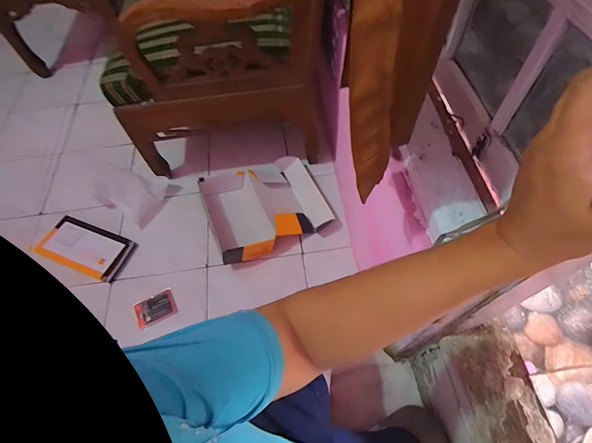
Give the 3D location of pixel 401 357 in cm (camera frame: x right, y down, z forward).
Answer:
(27.9, 36.0, 88.0)

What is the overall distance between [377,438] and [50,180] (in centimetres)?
147.1

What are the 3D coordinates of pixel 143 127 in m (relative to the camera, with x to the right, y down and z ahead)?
(-0.471, -0.290, 1.031)

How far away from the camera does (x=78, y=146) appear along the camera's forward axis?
1.414 meters

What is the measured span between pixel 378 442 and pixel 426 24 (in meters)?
0.647

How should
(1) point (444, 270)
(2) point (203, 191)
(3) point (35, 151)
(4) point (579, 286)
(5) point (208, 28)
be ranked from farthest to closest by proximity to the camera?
(3) point (35, 151) > (2) point (203, 191) > (5) point (208, 28) > (4) point (579, 286) > (1) point (444, 270)

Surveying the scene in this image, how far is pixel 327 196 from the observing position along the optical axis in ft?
4.118

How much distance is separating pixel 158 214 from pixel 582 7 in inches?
45.88

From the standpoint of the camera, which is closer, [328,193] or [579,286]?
[579,286]

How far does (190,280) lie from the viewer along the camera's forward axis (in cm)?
104.8

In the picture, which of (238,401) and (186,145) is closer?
(238,401)

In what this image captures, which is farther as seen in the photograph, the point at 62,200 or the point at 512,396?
the point at 62,200

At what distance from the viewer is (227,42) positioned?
904 mm

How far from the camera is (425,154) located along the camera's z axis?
0.561 meters

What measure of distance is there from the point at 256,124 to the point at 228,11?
1.178 feet

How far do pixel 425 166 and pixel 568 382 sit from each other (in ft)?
1.381

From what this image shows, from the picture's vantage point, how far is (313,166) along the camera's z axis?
4.067ft

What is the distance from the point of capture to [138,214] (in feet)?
3.869

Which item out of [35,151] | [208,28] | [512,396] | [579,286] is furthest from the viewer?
[35,151]

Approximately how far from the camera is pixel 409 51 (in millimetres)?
328

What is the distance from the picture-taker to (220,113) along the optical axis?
102.8cm

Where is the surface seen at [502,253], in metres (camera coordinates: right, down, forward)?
(0.165, 0.025, 0.268)

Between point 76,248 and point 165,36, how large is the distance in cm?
73.1
